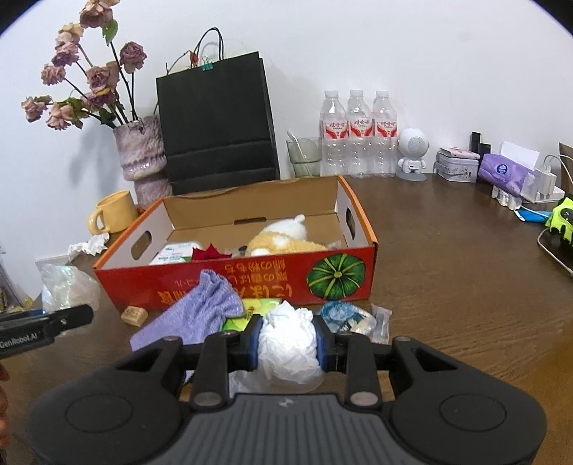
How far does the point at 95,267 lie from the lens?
0.878 ft

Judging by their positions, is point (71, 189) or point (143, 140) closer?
point (143, 140)

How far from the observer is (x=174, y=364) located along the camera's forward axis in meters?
0.075

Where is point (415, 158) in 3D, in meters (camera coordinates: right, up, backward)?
(0.325, 0.252, -0.593)

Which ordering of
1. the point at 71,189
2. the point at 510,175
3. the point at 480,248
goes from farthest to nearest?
the point at 71,189, the point at 510,175, the point at 480,248

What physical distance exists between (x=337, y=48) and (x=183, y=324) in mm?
667

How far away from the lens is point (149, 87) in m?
0.540

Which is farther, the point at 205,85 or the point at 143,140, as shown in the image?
the point at 143,140

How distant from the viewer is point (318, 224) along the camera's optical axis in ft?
1.446

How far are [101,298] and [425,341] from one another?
43.7cm

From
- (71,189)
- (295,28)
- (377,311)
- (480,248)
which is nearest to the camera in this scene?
(377,311)

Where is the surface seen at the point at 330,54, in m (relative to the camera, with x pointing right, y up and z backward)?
(0.102, 0.495, -0.506)

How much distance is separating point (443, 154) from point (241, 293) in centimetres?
64.3

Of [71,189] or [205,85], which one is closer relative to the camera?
[205,85]

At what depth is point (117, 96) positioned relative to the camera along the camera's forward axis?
42.2 centimetres

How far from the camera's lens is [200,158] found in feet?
1.816

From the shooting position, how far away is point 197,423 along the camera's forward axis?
0.046 m

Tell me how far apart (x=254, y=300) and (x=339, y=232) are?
198 millimetres

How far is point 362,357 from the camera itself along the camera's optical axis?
0.078 m

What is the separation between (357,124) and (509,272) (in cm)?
45.9

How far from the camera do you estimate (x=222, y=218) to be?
1.555ft

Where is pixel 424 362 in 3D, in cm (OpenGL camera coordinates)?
(4.6, -3.5, -7.6)

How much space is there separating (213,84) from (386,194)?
0.443 m
